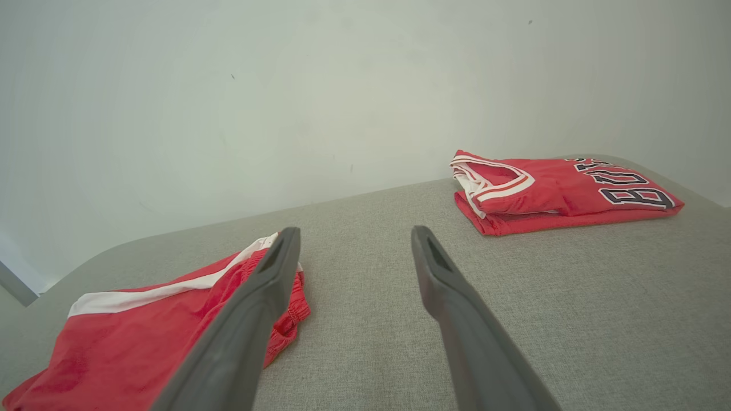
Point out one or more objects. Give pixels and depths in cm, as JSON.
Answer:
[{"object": "shorts", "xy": [143, 337], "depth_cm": 26.1}, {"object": "jersey", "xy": [559, 191], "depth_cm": 28.3}]

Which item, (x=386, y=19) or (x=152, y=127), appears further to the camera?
(x=152, y=127)

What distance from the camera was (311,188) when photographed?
632 millimetres

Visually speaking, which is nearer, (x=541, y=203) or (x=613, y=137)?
(x=541, y=203)

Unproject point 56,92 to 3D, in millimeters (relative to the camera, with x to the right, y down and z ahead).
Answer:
(-682, -245, 581)

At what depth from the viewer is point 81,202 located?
70.8 centimetres

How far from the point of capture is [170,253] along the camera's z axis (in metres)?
0.43

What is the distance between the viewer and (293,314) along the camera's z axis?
232 millimetres

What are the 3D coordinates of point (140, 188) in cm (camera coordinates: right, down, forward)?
(-54.9, -3.7, 67.1)

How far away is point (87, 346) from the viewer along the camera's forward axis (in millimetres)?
264

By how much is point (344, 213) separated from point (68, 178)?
773 mm

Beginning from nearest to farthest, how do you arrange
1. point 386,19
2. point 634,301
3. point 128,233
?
point 634,301 → point 386,19 → point 128,233

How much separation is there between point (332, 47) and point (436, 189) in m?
0.32

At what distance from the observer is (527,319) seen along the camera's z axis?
0.21 metres

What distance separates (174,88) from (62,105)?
0.29 metres

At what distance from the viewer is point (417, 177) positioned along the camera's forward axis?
60.1cm

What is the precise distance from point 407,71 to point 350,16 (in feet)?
0.44

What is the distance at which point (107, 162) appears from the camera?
64.8 centimetres
